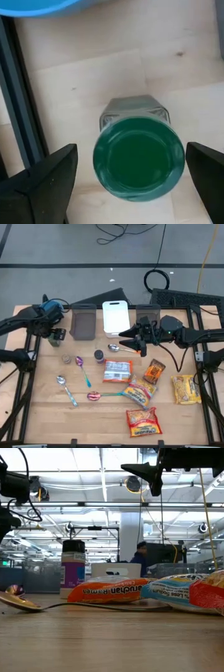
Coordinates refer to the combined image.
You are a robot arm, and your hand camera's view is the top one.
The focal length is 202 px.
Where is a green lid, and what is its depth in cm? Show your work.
Pixel: (138, 158)
Endpoints: (93, 159), (184, 159)
Apparent span = 184 - 93 = 91 px
Real span: about 4.1 cm
Distance = focal length * real span / apparent span = 202 * 4.1 / 91 = 9.1 cm
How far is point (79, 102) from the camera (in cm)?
19.6
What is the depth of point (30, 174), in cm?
7.0
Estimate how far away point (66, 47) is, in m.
0.186
